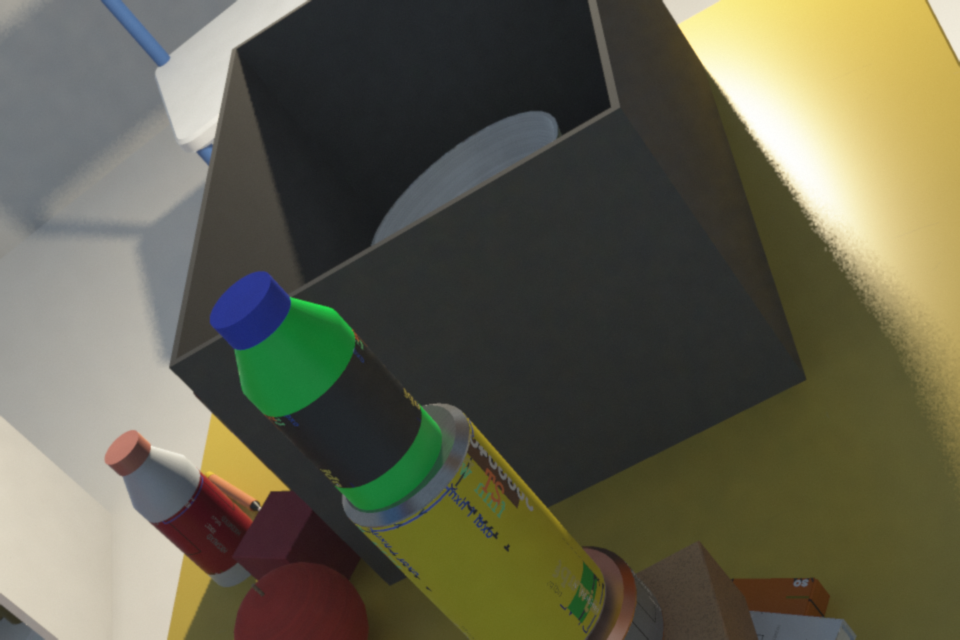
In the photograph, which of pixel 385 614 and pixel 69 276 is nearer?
pixel 385 614

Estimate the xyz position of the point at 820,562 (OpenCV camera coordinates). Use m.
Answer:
(0.178, 0.127, 0.810)

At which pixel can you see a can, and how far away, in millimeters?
(486, 545), 653 millimeters

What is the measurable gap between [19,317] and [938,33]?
2.911 metres

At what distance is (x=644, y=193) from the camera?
83.0 centimetres

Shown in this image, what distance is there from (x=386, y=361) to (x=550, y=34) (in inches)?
16.31

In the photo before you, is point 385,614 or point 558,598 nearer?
point 558,598

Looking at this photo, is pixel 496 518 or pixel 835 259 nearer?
pixel 496 518

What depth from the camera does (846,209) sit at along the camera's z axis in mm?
1001

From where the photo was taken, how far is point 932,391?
0.848 m

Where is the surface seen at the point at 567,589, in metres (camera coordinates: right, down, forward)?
(0.039, 0.119, 0.684)

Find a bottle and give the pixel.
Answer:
(327,392)

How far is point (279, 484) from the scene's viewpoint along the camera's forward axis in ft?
3.812

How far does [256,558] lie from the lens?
1012 mm

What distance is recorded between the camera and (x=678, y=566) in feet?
2.457

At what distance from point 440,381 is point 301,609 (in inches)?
6.36

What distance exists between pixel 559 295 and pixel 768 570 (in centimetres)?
18.8

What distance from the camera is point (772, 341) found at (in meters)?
0.894

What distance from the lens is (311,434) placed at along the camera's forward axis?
616 millimetres
